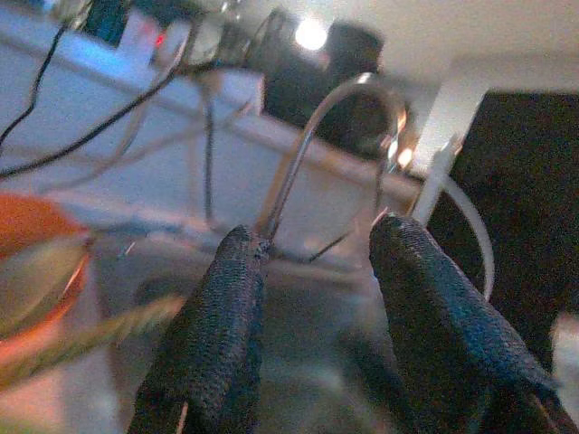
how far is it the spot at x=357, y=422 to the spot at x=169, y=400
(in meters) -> ~0.596 m
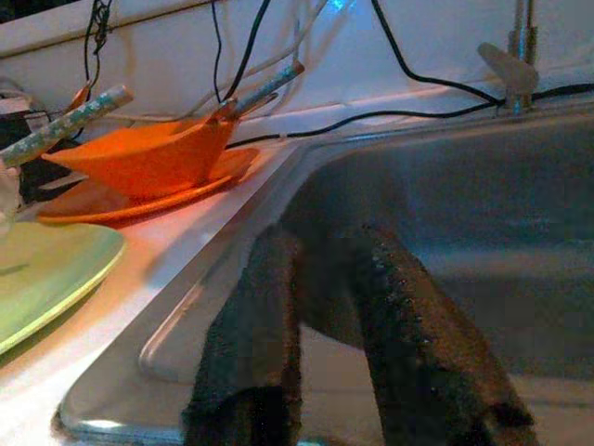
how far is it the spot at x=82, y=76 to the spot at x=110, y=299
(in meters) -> ~0.507 m
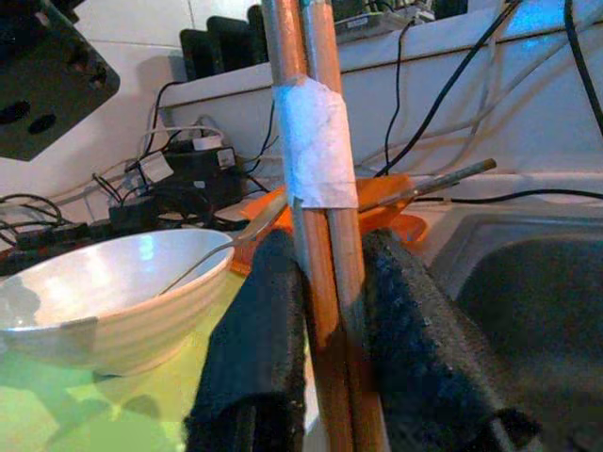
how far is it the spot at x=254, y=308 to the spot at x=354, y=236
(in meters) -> ~0.028 m
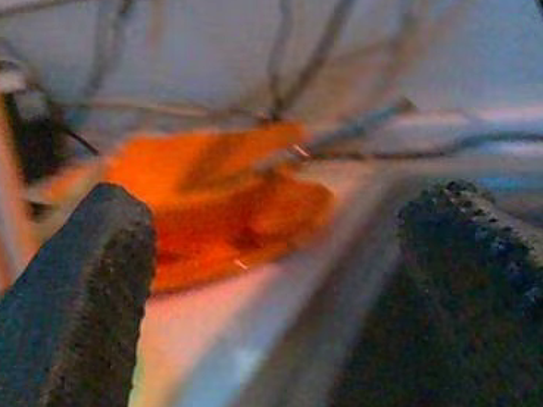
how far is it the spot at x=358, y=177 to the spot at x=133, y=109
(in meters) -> ~0.280 m
